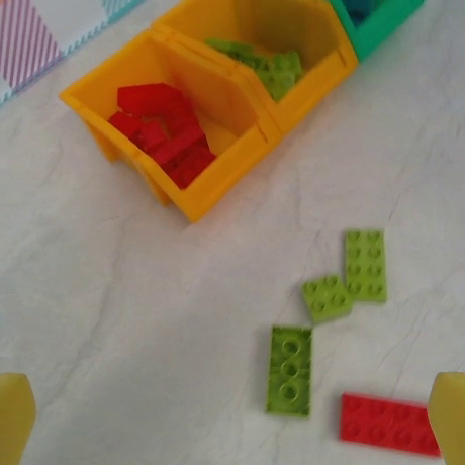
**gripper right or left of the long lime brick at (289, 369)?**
Left.

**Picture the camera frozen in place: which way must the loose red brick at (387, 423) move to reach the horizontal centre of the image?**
Left.

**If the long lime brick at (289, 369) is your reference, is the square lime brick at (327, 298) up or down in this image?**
Up.

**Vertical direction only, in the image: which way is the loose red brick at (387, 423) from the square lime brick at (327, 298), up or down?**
Down.

